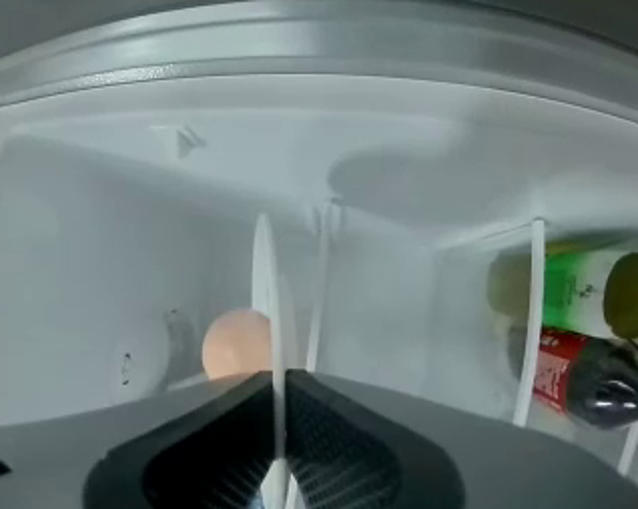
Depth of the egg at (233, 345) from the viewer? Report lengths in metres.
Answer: About 0.138 meters.
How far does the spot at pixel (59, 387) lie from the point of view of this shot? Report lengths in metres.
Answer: About 0.205 meters.
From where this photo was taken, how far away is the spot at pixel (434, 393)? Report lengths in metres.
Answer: About 0.516 meters.
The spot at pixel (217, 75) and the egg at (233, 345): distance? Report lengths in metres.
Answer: About 0.122 meters.
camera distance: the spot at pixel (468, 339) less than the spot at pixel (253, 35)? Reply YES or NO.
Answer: NO.
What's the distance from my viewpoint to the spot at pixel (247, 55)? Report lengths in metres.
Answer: About 0.093 meters.
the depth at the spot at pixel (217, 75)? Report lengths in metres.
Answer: About 0.107 meters.
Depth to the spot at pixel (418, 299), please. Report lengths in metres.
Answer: About 0.528 meters.
